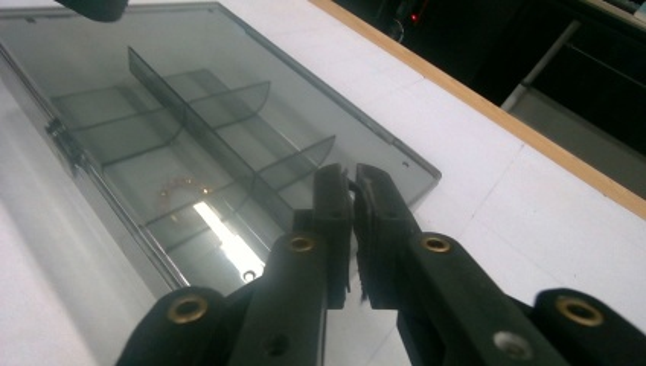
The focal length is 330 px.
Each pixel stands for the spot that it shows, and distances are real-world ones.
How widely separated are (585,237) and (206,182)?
10.49 inches

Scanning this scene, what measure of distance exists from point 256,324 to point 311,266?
0.017 metres

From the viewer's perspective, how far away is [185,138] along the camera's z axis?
0.190m

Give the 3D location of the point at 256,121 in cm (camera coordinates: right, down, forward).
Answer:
(-4.3, -4.2, 22.0)

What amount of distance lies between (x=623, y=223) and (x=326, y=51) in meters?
0.300

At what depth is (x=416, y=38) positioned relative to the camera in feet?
6.141

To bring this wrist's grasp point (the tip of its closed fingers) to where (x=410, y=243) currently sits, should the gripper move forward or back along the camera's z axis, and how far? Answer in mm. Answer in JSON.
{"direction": "back", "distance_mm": 42}

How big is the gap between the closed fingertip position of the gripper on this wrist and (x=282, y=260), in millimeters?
48

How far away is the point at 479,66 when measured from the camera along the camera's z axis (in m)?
1.450

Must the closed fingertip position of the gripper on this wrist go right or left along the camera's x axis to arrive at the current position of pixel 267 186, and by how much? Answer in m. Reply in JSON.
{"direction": "left", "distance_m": 0.035}

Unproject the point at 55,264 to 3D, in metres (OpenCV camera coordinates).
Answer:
(-0.103, 0.031, 0.127)

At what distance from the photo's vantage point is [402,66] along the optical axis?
361 mm

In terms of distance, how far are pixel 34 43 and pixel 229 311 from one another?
0.182 meters

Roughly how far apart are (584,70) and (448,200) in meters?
1.459

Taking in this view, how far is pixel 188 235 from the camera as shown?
0.492 ft

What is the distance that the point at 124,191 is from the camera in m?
0.157

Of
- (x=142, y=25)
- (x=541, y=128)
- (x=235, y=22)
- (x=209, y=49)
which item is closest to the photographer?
(x=142, y=25)

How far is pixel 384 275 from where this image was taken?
0.264 ft

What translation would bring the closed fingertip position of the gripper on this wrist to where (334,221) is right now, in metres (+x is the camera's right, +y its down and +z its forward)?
(-0.006, 0.001, -0.032)

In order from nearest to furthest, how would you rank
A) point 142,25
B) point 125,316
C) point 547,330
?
point 547,330 < point 125,316 < point 142,25

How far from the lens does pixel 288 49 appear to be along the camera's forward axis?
0.309 metres

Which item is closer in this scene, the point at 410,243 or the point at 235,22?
the point at 410,243

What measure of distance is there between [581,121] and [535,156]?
1.353m

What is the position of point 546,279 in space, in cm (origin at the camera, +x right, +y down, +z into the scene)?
(13.6, 5.8, 19.9)

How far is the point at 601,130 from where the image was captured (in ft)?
4.283

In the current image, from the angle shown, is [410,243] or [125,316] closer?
[410,243]
